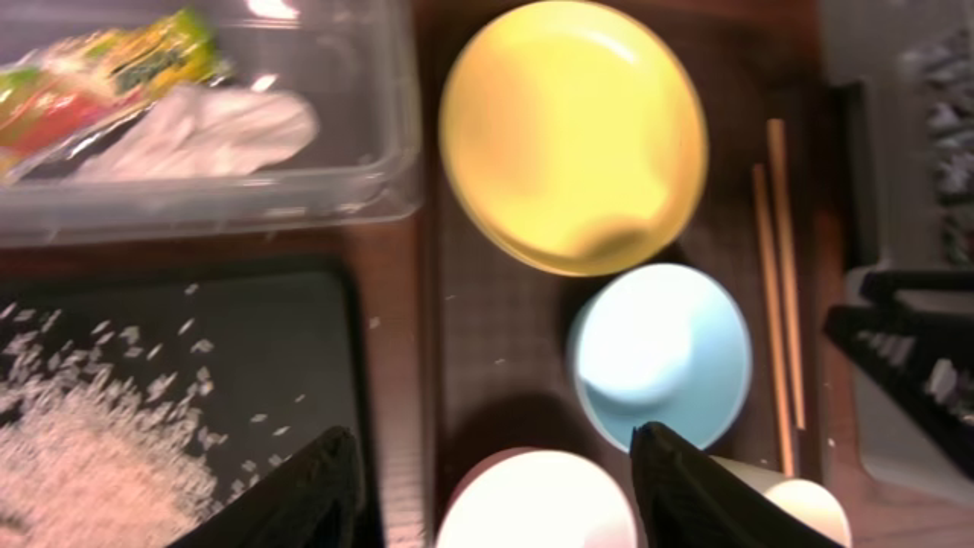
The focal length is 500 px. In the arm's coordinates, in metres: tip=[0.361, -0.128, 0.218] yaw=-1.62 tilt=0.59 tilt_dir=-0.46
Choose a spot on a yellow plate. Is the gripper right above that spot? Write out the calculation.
Yellow plate: pixel (572, 131)
Spot straight below the gripper: (396, 355)
Gap right in the picture: about 0.117 m
Gap up in the picture: about 0.154 m
Picture right, in the arm's axes = (cos(yaw), sin(yaw)) = (cos(-1.62), sin(-1.62)) = (-0.049, -0.999)
Picture up, in the arm's axes = (-sin(yaw), cos(yaw)) = (0.999, -0.049)
Move = gap right * picture right + gap up * picture up = 0.117 * (-0.049, -0.999) + 0.154 * (0.999, -0.049) = (0.148, -0.124) m
Goal = tip + move = (0.361, -0.128) + (0.148, -0.124) = (0.509, -0.252) m
Distance to move = sqrt(0.148^2 + (-0.124)^2) = 0.193 m
Lined up (within 0.02 m)? 0.193 >= 0.02, so no
